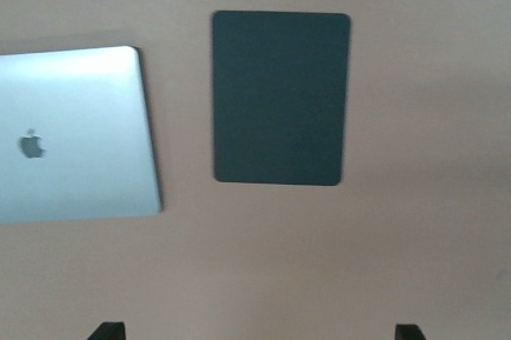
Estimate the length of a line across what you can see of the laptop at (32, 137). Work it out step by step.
Physical size ≈ 21.2 cm
Edges: (26, 54), (38, 220)
Size in pixels = √((38 - 26)² + (220 - 54)²) = 166 px
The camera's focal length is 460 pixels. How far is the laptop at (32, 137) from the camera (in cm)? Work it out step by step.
Depth = focal length × physical size / size in pixels = 460 × 21.2 / 166 = 58.7 cm
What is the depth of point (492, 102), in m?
0.554
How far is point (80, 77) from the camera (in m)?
0.545
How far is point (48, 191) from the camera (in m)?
0.588
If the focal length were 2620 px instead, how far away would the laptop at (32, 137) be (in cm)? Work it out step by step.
Depth = focal length × physical size / size in pixels = 2620 × 21.2 / 166 = 334.6 cm
